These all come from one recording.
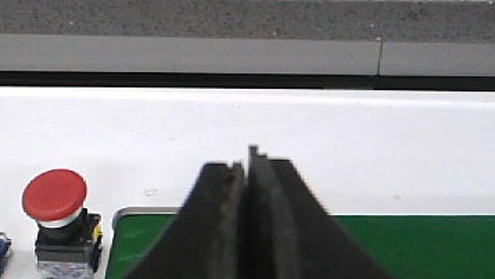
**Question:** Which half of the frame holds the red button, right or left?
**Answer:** left

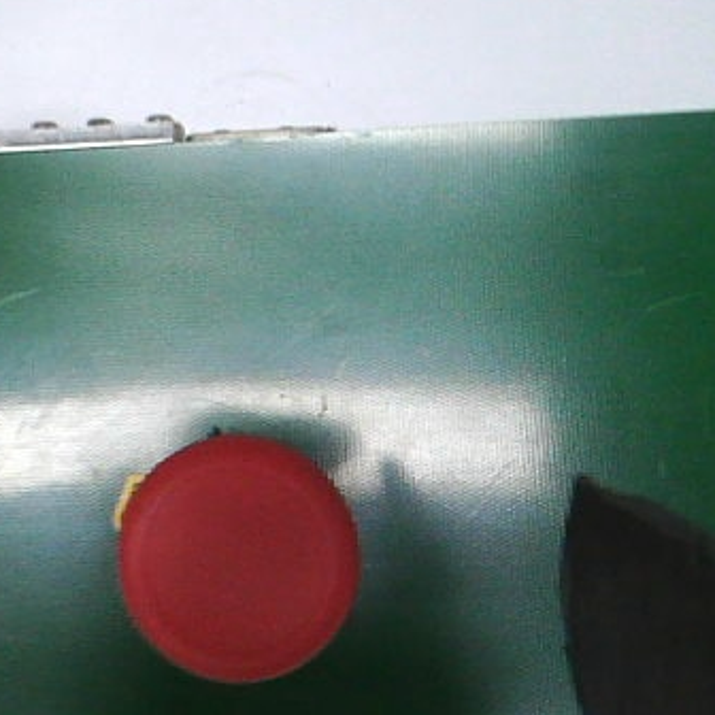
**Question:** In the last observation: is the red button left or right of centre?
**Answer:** left

